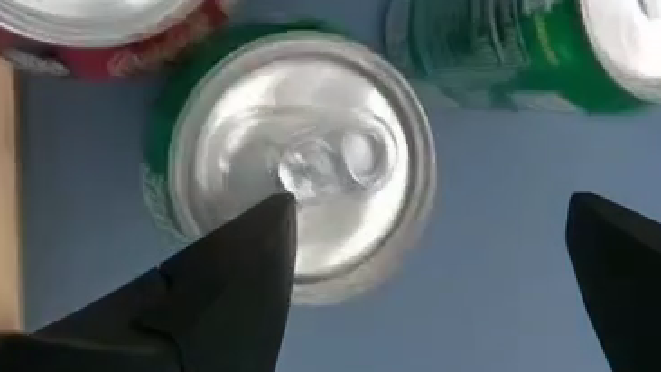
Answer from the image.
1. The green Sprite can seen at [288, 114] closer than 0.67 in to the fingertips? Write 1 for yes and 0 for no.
0
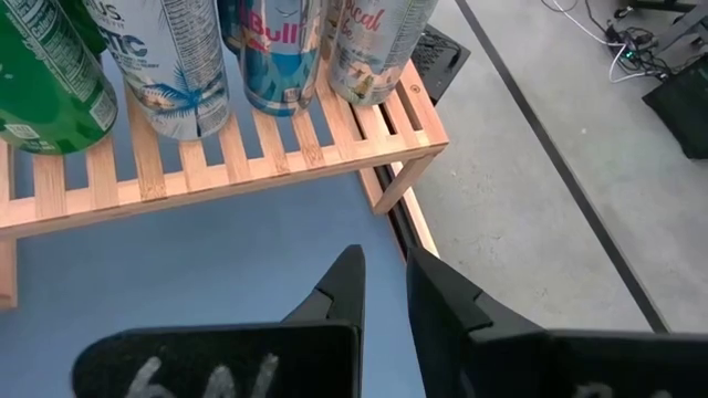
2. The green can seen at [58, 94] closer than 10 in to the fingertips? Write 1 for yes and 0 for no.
1
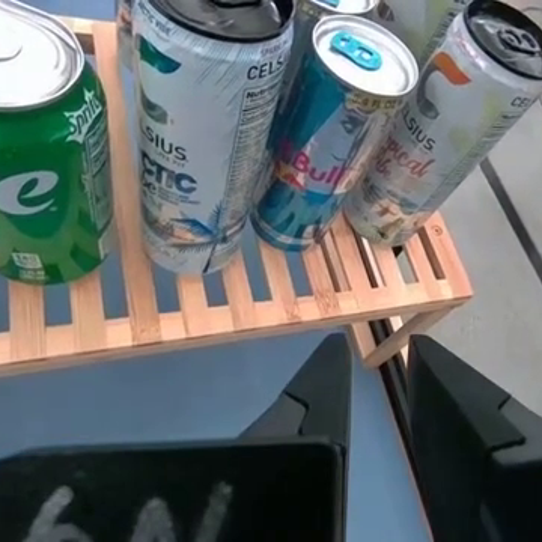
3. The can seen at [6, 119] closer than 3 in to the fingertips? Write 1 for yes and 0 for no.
0
